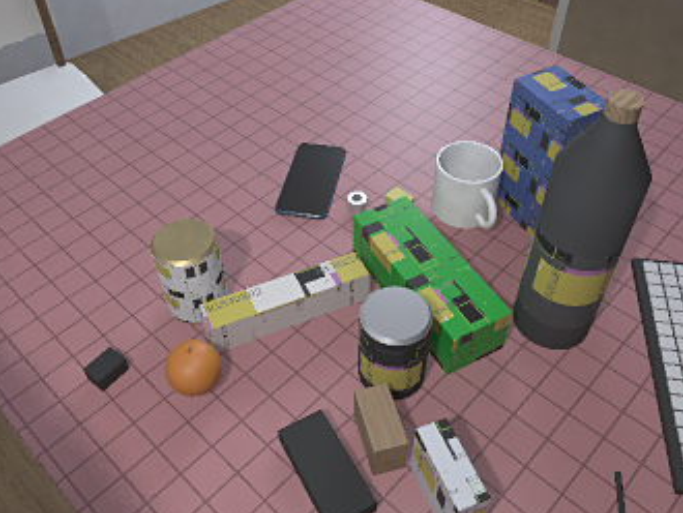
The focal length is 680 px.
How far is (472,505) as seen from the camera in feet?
1.939

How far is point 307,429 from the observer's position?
0.699m

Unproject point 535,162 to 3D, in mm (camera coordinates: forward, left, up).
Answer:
(843, -238, 117)

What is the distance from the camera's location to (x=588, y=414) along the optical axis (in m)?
0.735

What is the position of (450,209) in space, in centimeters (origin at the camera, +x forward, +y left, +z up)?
(90.6, -14.3, 6.3)

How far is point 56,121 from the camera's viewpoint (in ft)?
3.582

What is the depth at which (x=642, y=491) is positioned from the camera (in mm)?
680

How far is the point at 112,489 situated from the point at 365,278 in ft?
1.151

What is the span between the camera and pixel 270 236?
0.912m

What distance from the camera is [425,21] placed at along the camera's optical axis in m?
1.298

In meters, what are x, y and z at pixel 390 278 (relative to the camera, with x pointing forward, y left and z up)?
(0.811, -0.057, -0.024)

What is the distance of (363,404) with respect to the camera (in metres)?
0.686

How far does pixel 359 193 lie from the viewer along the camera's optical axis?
940mm
